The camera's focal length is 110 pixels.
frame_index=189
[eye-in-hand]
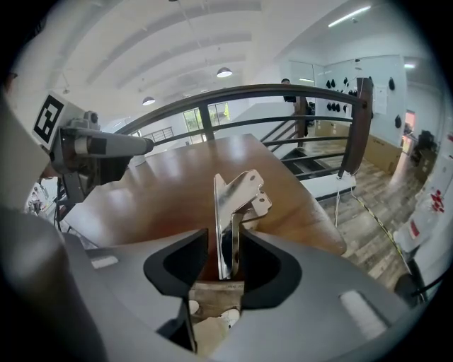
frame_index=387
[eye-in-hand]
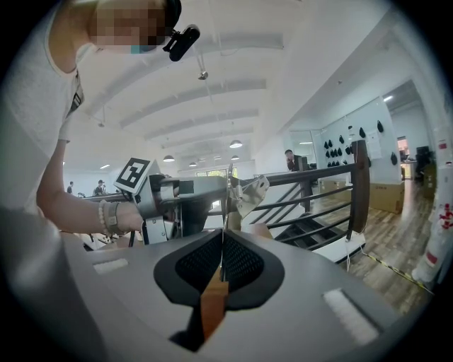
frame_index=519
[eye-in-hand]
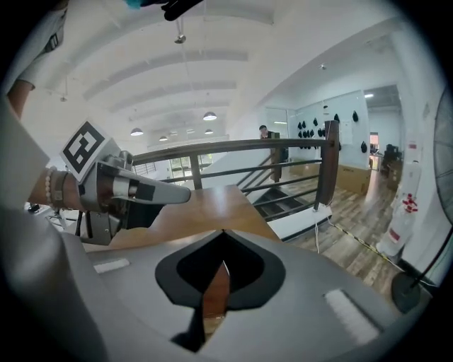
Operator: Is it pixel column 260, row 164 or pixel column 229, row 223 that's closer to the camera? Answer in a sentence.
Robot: Pixel column 229, row 223 is in front.
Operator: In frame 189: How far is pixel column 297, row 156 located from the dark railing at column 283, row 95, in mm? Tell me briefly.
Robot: 1814 millimeters or so.
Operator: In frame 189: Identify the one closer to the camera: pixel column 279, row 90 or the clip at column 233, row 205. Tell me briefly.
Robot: The clip at column 233, row 205, I think.
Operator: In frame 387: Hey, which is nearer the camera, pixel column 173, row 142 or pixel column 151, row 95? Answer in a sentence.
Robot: It looks like pixel column 151, row 95 is nearer.
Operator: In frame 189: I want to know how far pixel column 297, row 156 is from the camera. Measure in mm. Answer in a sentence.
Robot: Its depth is about 1962 millimeters.
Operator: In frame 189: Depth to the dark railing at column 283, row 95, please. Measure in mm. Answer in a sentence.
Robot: I'd say 555 millimeters.
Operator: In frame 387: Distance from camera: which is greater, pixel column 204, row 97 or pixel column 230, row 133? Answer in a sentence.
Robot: I'd go with pixel column 230, row 133.
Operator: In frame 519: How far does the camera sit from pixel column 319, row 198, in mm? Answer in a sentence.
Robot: I'd say 1091 millimeters.
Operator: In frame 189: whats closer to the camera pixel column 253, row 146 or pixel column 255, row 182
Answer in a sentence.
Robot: I'd say pixel column 255, row 182.
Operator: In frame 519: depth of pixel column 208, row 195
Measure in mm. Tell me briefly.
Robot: About 547 millimeters from the camera.
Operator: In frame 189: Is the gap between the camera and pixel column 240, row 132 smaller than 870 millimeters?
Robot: no
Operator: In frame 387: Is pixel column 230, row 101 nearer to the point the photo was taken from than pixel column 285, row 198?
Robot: no
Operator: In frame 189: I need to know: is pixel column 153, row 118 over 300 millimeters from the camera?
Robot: yes
